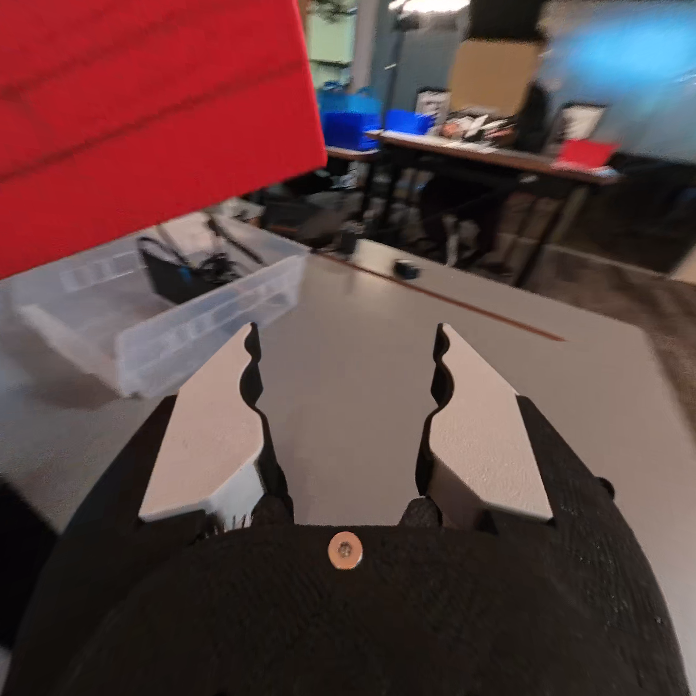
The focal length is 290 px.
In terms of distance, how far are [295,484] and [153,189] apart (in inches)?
10.06

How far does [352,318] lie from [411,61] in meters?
4.005

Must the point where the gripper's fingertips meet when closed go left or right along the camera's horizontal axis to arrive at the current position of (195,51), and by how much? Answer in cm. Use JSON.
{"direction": "left", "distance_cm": 7.2}

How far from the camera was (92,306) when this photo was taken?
0.424 meters

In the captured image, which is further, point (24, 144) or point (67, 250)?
point (67, 250)

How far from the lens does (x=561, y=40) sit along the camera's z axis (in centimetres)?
255.1

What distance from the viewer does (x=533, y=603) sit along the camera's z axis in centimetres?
4.4

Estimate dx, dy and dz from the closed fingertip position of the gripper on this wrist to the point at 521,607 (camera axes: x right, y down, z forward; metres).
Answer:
(0.026, 0.052, -0.110)

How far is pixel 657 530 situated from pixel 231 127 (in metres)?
0.489

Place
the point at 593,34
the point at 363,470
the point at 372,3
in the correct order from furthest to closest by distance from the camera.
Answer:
the point at 372,3 → the point at 593,34 → the point at 363,470

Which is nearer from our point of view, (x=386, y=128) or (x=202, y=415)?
(x=202, y=415)

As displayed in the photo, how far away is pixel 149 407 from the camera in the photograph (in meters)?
0.321

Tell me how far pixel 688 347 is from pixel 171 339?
9.842 ft

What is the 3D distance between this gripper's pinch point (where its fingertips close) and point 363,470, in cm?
19.7

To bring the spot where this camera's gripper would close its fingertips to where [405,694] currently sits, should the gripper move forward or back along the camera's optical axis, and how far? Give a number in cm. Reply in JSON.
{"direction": "back", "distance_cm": 11.7}

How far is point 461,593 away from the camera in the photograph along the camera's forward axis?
0.045 m

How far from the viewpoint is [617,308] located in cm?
230.5

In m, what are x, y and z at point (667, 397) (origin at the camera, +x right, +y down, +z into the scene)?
(0.481, 0.074, 0.440)

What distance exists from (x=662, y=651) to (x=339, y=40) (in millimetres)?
4915

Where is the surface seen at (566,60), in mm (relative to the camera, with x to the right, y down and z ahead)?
(1941, -2549, 2591)

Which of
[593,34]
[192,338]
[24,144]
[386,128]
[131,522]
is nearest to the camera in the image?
[131,522]

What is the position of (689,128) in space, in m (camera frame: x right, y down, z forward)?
(2.884, -1.851, 2.467)

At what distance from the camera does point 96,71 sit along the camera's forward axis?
0.137 m

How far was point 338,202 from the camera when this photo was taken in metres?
2.900

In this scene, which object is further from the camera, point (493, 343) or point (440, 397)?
point (493, 343)

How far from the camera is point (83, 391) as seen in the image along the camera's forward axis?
32.4 centimetres

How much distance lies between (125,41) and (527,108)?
2.372 meters
